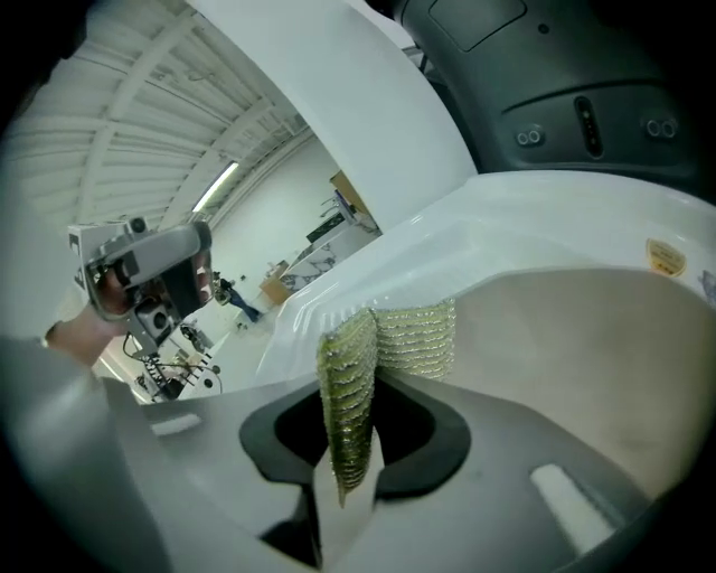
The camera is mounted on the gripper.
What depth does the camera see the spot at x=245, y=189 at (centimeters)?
288 centimeters
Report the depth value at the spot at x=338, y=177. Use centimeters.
120 centimeters
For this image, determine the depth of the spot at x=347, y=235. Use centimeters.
63 centimeters
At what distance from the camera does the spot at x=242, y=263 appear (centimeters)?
366 centimeters
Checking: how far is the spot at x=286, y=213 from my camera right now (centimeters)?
333 centimeters
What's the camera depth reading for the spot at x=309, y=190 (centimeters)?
318 centimeters
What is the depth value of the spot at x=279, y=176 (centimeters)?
298 centimeters
